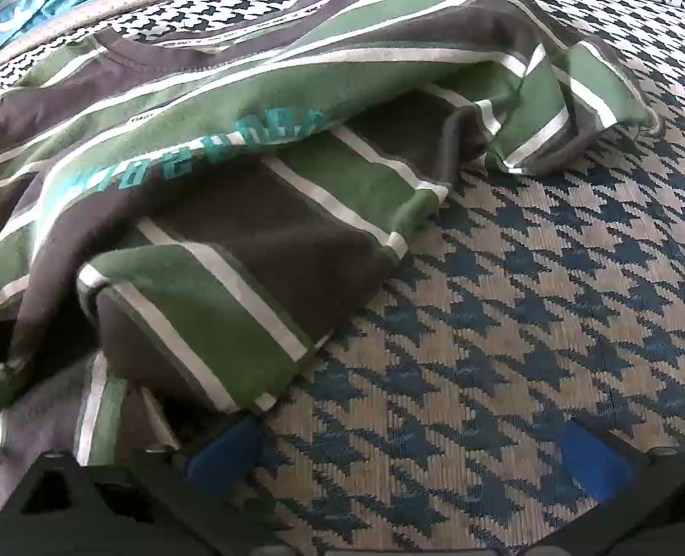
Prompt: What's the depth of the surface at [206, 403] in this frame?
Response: The surface at [206, 403] sits about 0.142 m away.

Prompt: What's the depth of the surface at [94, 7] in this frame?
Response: The surface at [94, 7] sits about 0.316 m away.

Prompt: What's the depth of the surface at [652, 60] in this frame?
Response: The surface at [652, 60] sits about 0.235 m away.

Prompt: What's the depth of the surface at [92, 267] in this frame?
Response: The surface at [92, 267] sits about 0.145 m away.

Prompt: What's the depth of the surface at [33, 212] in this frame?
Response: The surface at [33, 212] sits about 0.189 m away.

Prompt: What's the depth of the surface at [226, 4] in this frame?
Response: The surface at [226, 4] sits about 0.290 m away.

